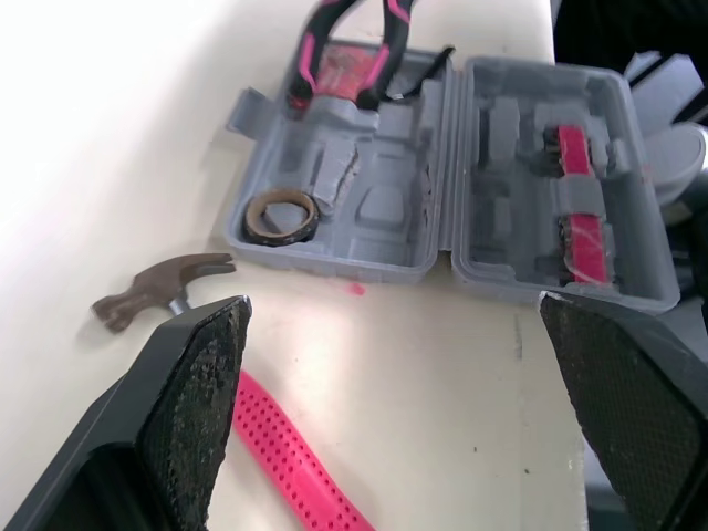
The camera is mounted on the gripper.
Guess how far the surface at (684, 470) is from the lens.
2.3 inches
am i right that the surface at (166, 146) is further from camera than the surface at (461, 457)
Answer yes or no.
yes
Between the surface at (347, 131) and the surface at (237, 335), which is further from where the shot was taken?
the surface at (347, 131)
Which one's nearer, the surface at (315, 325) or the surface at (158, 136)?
the surface at (315, 325)
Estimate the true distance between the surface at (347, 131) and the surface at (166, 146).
5.0 inches
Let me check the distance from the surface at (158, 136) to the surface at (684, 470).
12.9 inches
